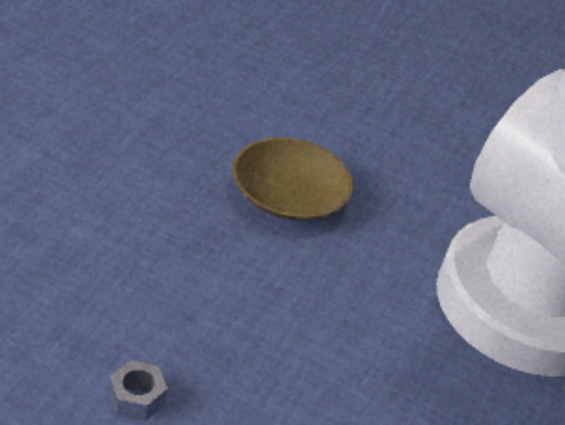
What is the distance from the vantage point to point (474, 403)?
0.643 metres

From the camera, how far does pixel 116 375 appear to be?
589mm

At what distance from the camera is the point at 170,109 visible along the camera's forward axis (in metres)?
0.835

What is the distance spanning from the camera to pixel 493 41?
3.343ft

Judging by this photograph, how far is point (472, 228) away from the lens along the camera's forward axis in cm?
72.9

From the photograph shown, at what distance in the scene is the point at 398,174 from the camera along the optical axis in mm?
821

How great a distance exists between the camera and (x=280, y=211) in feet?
2.379

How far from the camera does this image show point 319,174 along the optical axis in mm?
790
